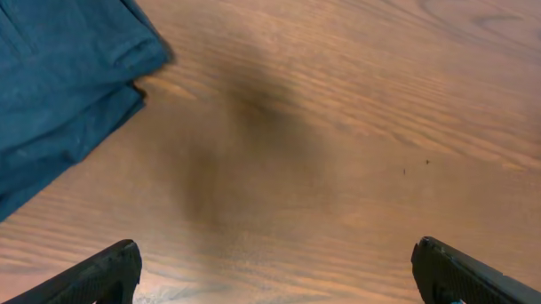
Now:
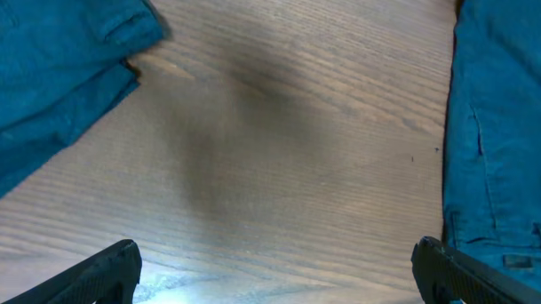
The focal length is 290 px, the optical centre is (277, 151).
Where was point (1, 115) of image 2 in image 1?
[17, 134]
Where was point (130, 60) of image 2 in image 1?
[136, 83]
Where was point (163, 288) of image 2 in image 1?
[166, 299]
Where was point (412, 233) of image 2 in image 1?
[406, 243]
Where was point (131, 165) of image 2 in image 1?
[137, 180]
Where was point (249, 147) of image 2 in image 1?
[248, 162]
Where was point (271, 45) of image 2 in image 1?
[268, 67]
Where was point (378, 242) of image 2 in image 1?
[374, 252]
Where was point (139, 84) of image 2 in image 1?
[144, 105]
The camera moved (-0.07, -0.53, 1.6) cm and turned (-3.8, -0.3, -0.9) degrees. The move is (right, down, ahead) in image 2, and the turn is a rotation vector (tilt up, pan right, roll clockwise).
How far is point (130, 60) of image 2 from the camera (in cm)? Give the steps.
Same point in image 1: (136, 83)
Lens distortion: small
With the camera's turn undone = (136, 83) rotated by (3.8, 0.3, 0.9) degrees = (137, 60)
Parallax in x = 137 - 130 = 7 px, too small to triangulate
Depth ~ 28.3 cm
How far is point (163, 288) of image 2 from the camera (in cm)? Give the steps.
Same point in image 1: (166, 299)
Lens distortion: small
With the camera's turn undone = (166, 299) rotated by (3.8, 0.3, 0.9) degrees = (169, 274)
Parallax in y = 274 - 288 = -14 px
Pixels from centre = 274 - 151 = 123 px
Depth = (focal length * move down - pixels from centre * move ahead) / parallax = (290 * (-0.53) - 123 * 1.6) / (-14) = (-153.7 - 196.8) / (-14) = -350.5 / (-14) = 25.0 cm
